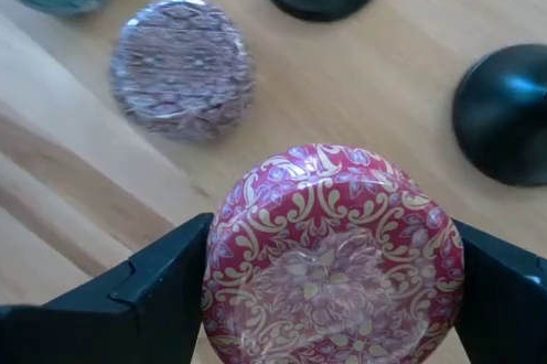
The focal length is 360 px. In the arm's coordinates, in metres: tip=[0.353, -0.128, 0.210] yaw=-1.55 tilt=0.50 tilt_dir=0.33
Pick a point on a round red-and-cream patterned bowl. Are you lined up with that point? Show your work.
Round red-and-cream patterned bowl: pixel (333, 247)
Spot straight below the gripper: (328, 226)
Gap right in the image ≈ 0.003 m
Gap up in the image ≈ -0.003 m
Image right, in the arm's axes = (cos(yaw), sin(yaw)) = (cos(-1.55), sin(-1.55)) = (0.021, -1.000)
Image up, in the arm's axes = (-sin(yaw), cos(yaw)) = (1.000, 0.021)
Move = gap right × image right + gap up × image up = 0.003 × (0.021, -1.000) + (-0.003) × (1.000, 0.021) = (-0.003, -0.003) m
Goal = tip + move = (0.353, -0.128) + (-0.003, -0.003) = (0.350, -0.131) m
Distance to move = √((-0.003)² + (-0.003)²) = 0.004 m
Lined up (within 0.02 m)? 0.004 < 0.02, so yes
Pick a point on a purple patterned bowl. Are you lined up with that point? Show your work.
Purple patterned bowl: pixel (182, 66)
Spot straight below the gripper: (328, 226)
Gap right in the image ≈ -0.062 m
Gap up in the image ≈ 0.064 m
Image right, in the arm's axes = (cos(yaw), sin(yaw)) = (cos(-1.55), sin(-1.55)) = (0.021, -1.000)
Image up, in the arm's axes = (-sin(yaw), cos(yaw)) = (1.000, 0.021)
Move = gap right × image right + gap up × image up = -0.062 × (0.021, -1.000) + 0.064 × (1.000, 0.021) = (0.063, 0.063) m
Goal = tip + move = (0.353, -0.128) + (0.063, 0.063) = (0.416, -0.065) m
Distance to move = √(0.063² + 0.063²) = 0.089 m
Lined up (within 0.02 m)? 0.089 ≥ 0.02, so no
